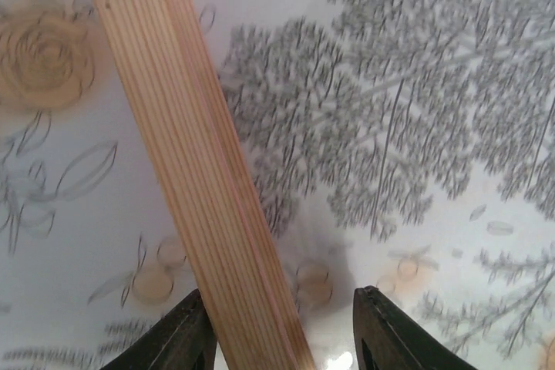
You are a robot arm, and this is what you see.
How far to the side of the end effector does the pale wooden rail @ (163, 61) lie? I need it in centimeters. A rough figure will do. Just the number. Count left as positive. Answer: 3
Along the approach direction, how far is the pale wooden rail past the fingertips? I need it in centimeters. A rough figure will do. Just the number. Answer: 1
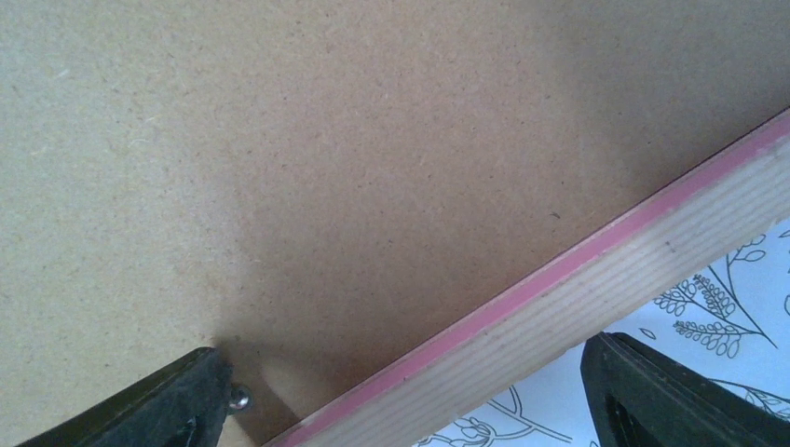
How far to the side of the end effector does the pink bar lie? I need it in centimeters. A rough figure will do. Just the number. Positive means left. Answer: -7
